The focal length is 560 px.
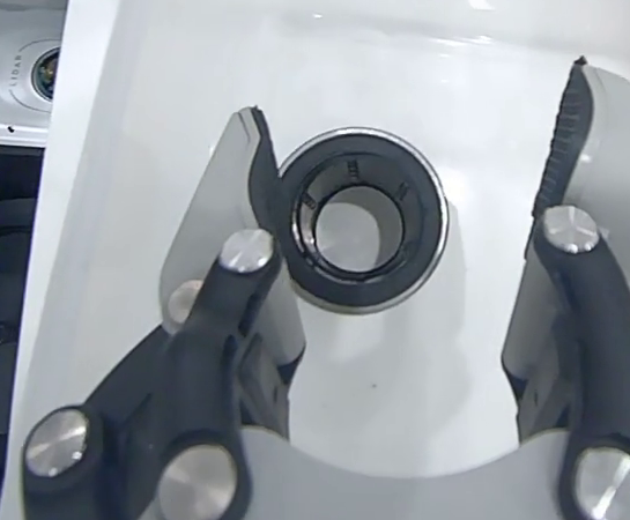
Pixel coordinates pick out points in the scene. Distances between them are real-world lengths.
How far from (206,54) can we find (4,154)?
0.341 m

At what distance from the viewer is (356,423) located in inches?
8.96

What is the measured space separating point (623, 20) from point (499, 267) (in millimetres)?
111

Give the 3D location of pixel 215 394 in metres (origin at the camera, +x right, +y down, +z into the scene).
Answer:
(-0.012, 0.016, 0.077)

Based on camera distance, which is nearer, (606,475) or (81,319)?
(606,475)

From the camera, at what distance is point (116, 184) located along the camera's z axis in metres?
0.151

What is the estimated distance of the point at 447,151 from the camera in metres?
0.223

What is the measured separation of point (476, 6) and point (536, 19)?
26 millimetres

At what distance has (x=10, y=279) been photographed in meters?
0.570

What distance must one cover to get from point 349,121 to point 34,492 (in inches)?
6.88

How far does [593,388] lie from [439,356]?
158 mm

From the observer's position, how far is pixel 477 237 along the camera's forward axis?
0.222m

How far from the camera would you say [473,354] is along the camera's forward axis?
0.732 feet

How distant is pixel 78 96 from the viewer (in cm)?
23.9

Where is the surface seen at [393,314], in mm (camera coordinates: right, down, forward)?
(28, 21, 226)

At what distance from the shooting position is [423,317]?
22.5cm

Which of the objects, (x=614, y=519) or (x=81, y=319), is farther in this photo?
(x=81, y=319)

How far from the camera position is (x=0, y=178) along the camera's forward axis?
0.539 metres

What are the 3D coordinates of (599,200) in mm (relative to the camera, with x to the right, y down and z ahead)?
(48, -9, 92)

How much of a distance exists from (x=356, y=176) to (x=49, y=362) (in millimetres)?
85
